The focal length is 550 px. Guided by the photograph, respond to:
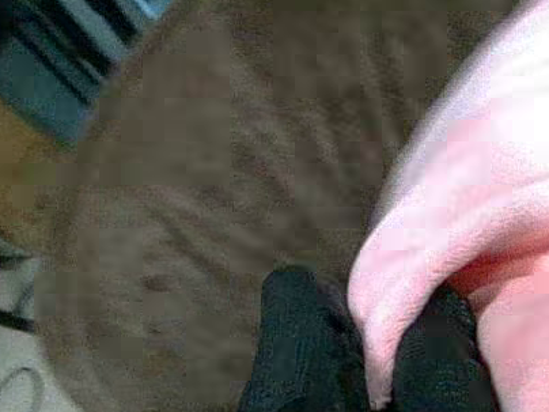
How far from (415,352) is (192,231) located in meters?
0.45

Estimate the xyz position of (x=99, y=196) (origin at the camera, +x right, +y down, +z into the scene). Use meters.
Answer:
(-0.151, -0.007, 0.495)

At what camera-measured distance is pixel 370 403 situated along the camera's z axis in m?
0.06

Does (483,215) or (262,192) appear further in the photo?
(262,192)

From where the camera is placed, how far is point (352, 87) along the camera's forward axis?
0.46 metres

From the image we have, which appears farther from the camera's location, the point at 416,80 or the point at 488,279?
the point at 416,80

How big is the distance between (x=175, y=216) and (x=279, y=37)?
0.583ft

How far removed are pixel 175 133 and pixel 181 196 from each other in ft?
0.18

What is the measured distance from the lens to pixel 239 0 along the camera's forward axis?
482 mm

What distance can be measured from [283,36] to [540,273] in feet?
1.39

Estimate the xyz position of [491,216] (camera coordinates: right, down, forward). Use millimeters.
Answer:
(30, 2, 74)

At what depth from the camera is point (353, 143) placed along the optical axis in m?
0.47

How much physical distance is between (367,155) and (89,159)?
24.6 centimetres

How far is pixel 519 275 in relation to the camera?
2.90 inches

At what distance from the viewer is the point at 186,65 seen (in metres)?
0.50

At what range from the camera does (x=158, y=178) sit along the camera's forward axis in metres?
0.50

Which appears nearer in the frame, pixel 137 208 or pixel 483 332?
pixel 483 332

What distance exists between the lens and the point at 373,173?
48.0cm

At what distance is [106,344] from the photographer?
0.48 m

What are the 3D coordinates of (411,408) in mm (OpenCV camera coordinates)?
(15, 22, 58)
